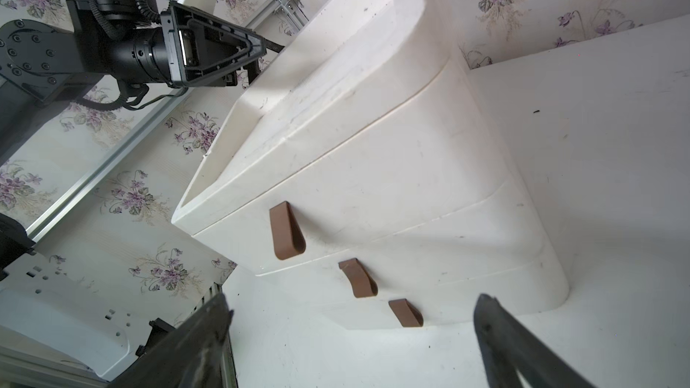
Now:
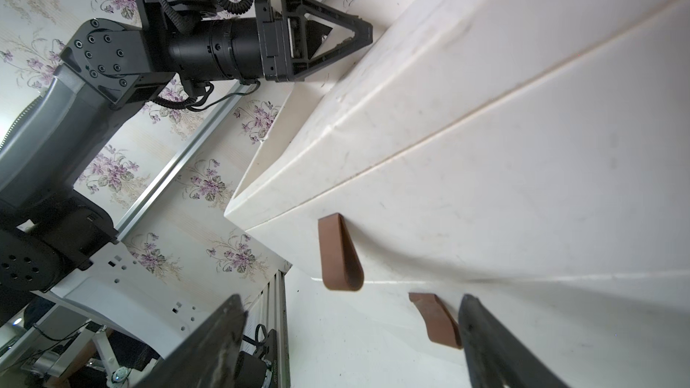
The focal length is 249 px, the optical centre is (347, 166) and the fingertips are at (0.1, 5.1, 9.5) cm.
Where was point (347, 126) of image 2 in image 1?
[295, 137]
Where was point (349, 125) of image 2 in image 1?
[297, 137]
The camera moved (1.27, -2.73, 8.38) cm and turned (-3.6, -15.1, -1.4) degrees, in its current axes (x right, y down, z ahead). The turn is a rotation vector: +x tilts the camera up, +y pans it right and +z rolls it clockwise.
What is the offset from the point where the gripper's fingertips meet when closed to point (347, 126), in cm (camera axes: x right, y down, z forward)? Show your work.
Match in image 1: (295, 137)
Lens distortion: small, but non-square pixels can throw off triangulation
Estimated depth: about 8.1 cm
Right of the camera = (x - centre x) * depth / focal length = (347 - 347) * 8.1 / 249 = 0.0 cm
Down from the camera = (y - centre y) * depth / focal length = (126 - 166) * 8.1 / 249 = -1.3 cm
From the fingertips = (right, down, depth) - fingertips = (0.0, -1.3, 8.1) - (0.1, 5.1, 9.5) = (-0.1, -6.4, -1.4) cm
Between the fingers? no
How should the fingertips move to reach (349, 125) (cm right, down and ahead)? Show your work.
Match in image 1: (297, 137)
Lens distortion: small, but non-square pixels can throw off triangulation
Estimated depth: about 8.1 cm
Right of the camera = (x - centre x) * depth / focal length = (349 - 347) * 8.1 / 249 = 0.1 cm
Down from the camera = (y - centre y) * depth / focal length = (125 - 166) * 8.1 / 249 = -1.3 cm
From the fingertips = (right, down, depth) - fingertips = (0.1, -1.3, 8.1) - (0.1, 5.1, 9.5) = (0.0, -6.4, -1.4) cm
Between the fingers? no
